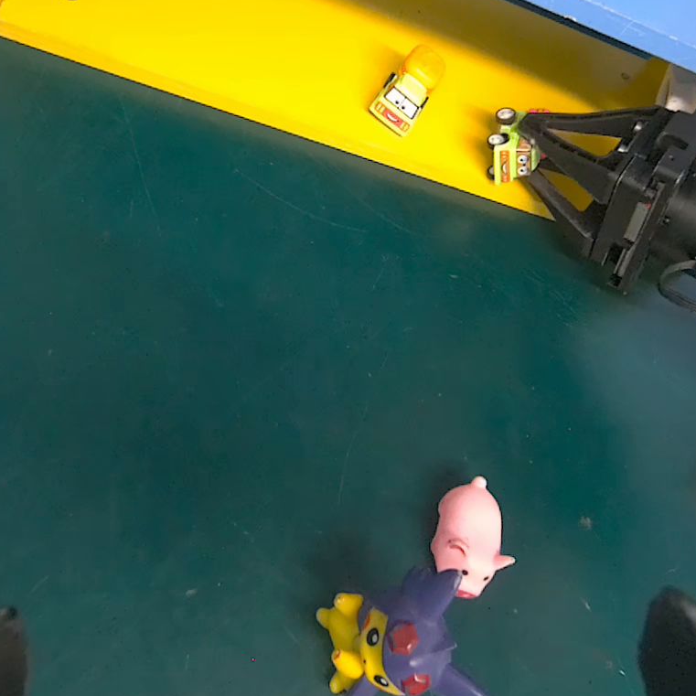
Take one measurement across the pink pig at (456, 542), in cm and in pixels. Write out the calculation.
True span ~ 3.3 cm
Edges: (431, 550), (500, 530)
Span in pixels = sqrt((500 - 431)**2 + (550 - 530)**2) = 72 px
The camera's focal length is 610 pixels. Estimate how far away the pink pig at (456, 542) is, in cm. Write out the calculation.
Depth = focal length * true span / span in pixels = 610 * 3.3 / 72 = 28.0 cm
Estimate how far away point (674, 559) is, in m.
0.336
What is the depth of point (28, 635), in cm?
23.0
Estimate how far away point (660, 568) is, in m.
0.331
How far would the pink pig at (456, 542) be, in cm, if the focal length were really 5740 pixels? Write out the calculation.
Depth = focal length * true span / span in pixels = 5740 * 3.3 / 72 = 263.1 cm
